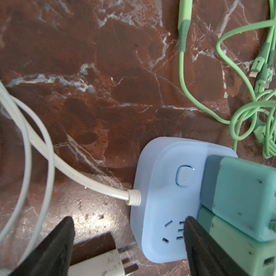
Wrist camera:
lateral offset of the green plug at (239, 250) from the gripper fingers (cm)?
Best guess: 7.3 cm right.
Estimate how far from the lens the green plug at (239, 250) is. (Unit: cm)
10.1 cm or so.
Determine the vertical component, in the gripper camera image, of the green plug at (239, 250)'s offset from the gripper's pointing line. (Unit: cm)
A correction of 2.0 cm down.
